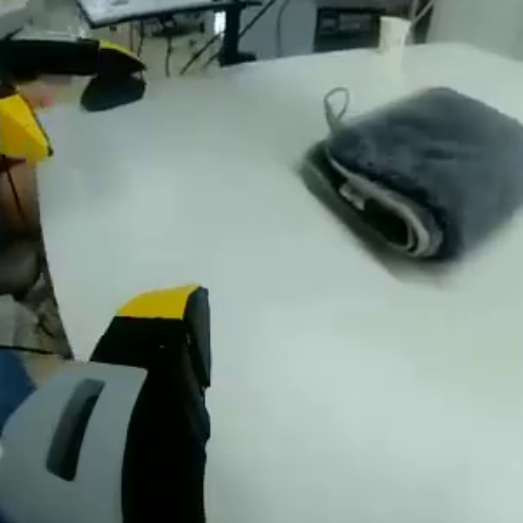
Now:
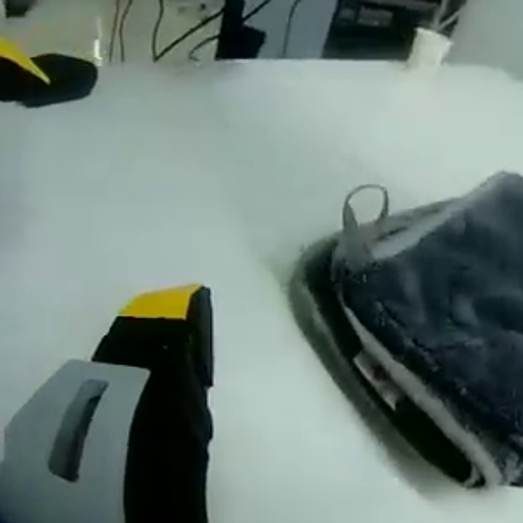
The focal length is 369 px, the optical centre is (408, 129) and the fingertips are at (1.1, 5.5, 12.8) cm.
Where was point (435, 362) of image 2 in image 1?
[382, 171]
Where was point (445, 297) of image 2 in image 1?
[390, 145]
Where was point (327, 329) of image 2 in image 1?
[325, 179]
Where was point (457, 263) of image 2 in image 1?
[398, 130]
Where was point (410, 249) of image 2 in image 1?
[364, 122]
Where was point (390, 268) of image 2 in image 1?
[351, 132]
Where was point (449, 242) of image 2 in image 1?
[392, 120]
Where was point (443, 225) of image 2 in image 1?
[387, 111]
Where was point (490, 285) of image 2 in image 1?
[423, 140]
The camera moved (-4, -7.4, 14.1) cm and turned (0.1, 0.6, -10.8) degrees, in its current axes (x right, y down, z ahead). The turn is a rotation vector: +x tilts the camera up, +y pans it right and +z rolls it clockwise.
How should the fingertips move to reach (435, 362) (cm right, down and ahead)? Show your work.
In image 1: (382, 171)
Lens distortion: too large to triangulate
Depth by eye ≈ 13.9 cm
Right of the camera ≈ 1.2 cm
Down from the camera ≈ 10.3 cm
Offset = (right, down, depth) - fingertips = (1.2, 10.3, 13.9) - (1.1, 5.5, 12.8) = (0.1, 4.8, 1.1) cm
Would closing now pinch that exact spot? no
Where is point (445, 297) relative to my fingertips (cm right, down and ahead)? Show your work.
In image 1: (390, 145)
Lens distortion: too large to triangulate
Depth by eye ≈ 17.3 cm
Right of the camera ≈ 1.9 cm
Down from the camera ≈ 8.6 cm
Offset = (right, down, depth) - fingertips = (1.9, 8.6, 17.3) - (1.1, 5.5, 12.8) = (0.8, 3.1, 4.5) cm
Would closing now pinch that exact spot? no
